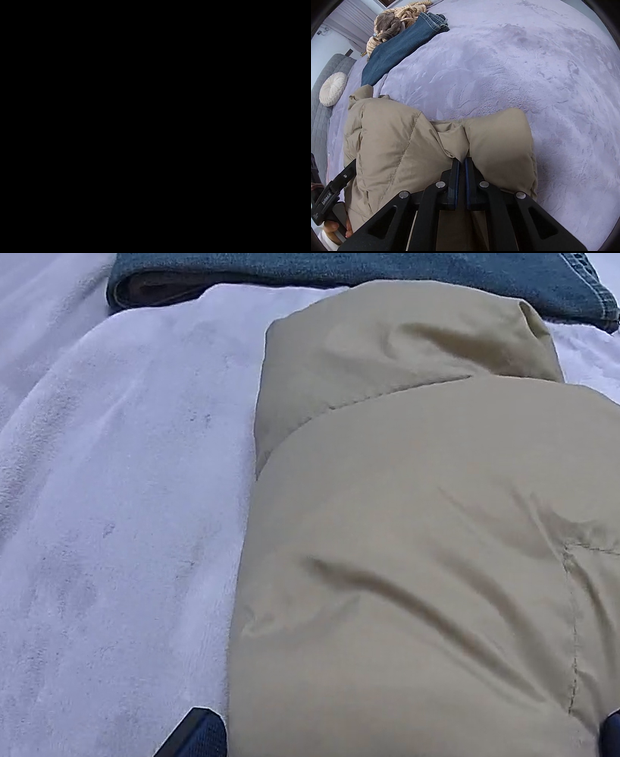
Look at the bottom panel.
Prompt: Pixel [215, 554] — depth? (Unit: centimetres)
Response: 18.8 centimetres.

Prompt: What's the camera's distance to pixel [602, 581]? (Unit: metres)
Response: 0.103 metres.

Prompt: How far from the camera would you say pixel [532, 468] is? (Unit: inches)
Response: 4.8 inches.

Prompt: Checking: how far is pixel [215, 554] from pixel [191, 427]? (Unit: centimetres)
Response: 7.3 centimetres.

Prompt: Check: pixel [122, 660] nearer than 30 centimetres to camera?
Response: Yes.

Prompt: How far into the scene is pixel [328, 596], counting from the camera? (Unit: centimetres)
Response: 11.2 centimetres.

